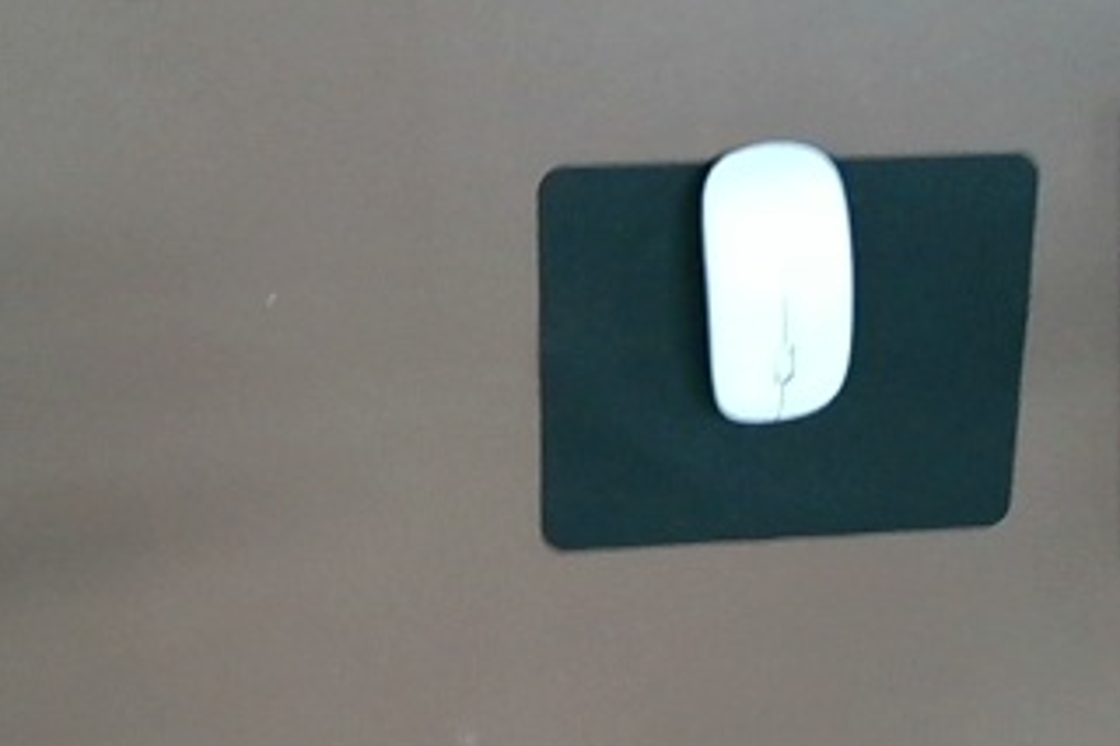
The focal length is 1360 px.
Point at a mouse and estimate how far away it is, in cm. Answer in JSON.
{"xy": [775, 201], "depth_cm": 53.0}
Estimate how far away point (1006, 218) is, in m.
0.558
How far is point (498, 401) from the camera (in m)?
0.558
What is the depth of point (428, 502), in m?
0.567
